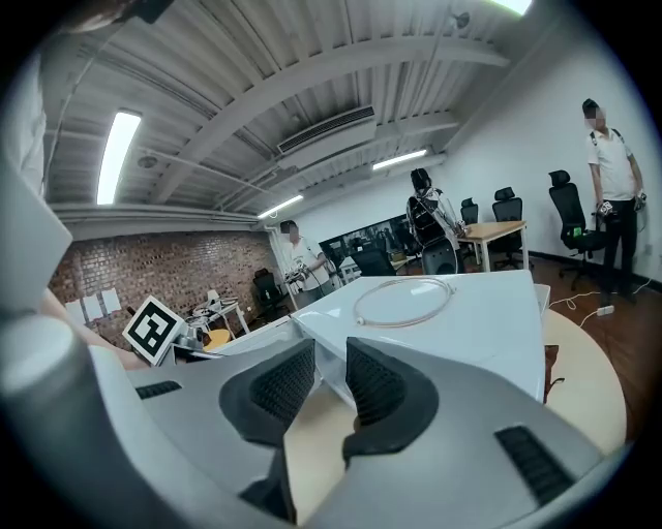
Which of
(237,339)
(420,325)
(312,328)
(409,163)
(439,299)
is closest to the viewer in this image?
(420,325)

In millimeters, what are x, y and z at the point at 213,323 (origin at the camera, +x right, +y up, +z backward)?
(-1941, -1025, -2177)

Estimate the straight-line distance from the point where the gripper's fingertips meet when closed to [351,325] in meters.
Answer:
0.16

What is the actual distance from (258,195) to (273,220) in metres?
1.33

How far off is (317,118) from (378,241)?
333.9cm

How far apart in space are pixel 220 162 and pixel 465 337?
10.196 feet

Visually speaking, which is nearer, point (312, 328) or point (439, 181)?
point (312, 328)

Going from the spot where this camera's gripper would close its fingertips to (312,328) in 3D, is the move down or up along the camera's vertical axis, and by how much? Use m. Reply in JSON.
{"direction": "down", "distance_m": 0.073}

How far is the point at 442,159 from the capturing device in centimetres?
301.9

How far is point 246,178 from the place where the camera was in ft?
8.34

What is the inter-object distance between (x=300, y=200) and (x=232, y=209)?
182.7 cm

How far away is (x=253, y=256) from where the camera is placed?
13.867 feet

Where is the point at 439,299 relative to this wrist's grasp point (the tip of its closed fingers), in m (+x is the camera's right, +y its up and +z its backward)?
(0.182, -0.005, -0.110)

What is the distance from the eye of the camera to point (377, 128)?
2.32 meters

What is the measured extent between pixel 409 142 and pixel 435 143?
0.82 meters

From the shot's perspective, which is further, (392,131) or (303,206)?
(303,206)

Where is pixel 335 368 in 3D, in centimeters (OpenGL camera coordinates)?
(1.8, -31.5, -41.4)

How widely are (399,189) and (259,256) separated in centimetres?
448.5

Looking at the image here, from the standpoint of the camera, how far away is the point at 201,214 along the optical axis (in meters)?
2.46

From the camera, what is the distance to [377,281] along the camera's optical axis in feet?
1.39

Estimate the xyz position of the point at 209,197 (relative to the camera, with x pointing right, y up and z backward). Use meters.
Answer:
(-2.491, 1.355, -2.647)

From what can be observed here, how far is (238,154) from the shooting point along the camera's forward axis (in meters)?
1.97

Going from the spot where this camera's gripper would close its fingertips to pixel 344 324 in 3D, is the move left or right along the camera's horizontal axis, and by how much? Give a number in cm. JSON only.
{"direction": "right", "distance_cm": 3.4}

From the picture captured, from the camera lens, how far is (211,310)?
2.03 metres

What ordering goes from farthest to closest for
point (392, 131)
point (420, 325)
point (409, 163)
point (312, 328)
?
1. point (409, 163)
2. point (392, 131)
3. point (312, 328)
4. point (420, 325)

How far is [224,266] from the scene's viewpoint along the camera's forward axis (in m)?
3.20

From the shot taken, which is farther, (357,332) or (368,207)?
(368,207)
